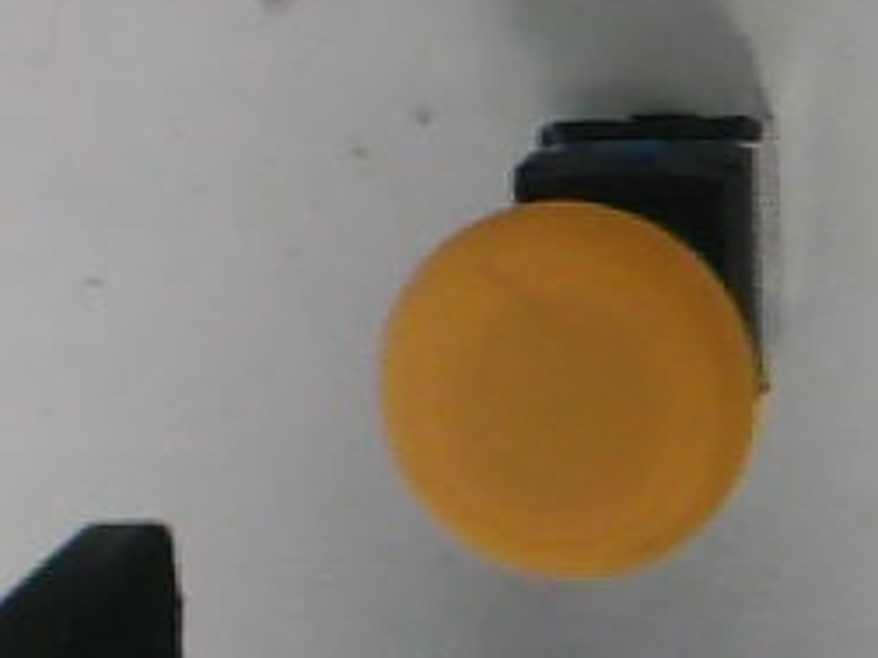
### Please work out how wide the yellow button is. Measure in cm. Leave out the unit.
3.7

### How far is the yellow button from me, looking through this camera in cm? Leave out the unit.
16.5

